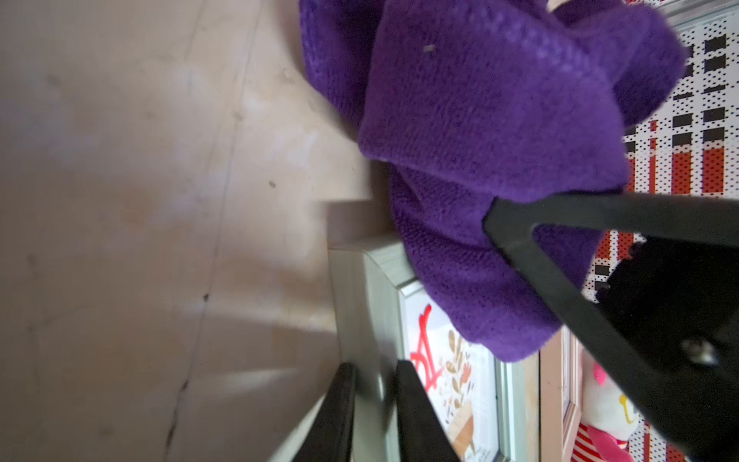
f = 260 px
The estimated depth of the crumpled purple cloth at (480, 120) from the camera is 65 mm.
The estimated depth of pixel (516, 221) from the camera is 83 mm.
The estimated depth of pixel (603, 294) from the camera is 100 mm.
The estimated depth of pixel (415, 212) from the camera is 93 mm.
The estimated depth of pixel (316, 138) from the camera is 89 mm.
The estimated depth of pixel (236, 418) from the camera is 75 mm.
